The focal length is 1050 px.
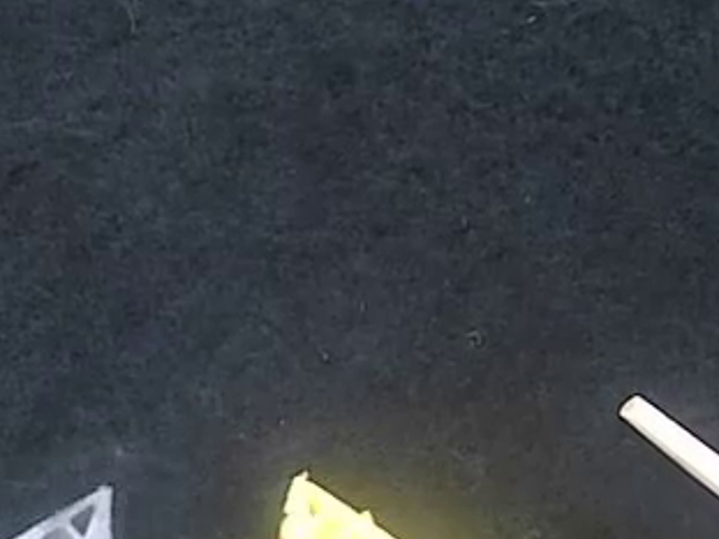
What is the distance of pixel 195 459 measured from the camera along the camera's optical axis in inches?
6.46

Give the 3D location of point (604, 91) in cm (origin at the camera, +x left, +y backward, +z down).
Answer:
(-4.4, -20.3, -3.2)

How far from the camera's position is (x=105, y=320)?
167 mm

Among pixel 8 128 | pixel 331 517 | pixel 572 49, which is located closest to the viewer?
pixel 331 517

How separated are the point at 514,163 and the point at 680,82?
38 millimetres

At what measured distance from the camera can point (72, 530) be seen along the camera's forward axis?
0.389ft

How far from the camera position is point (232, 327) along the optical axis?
0.564 ft

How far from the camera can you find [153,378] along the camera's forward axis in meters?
0.166

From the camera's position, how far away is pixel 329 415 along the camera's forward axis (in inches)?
6.76

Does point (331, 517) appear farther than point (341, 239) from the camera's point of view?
No

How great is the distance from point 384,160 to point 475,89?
0.074ft

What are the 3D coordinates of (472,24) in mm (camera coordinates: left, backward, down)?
(-20, -200, -44)

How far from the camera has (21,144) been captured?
0.562ft

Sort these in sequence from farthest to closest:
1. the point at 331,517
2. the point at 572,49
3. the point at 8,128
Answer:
the point at 572,49
the point at 8,128
the point at 331,517

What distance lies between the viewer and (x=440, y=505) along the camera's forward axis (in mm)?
172

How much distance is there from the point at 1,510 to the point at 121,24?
0.085 meters

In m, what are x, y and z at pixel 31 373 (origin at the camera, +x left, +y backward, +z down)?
(0.052, -0.161, 0.016)

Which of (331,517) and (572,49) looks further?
(572,49)

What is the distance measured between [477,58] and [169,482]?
0.094m

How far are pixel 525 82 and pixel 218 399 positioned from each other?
0.268 ft

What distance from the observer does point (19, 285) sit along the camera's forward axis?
0.165 m

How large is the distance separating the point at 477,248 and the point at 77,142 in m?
0.071
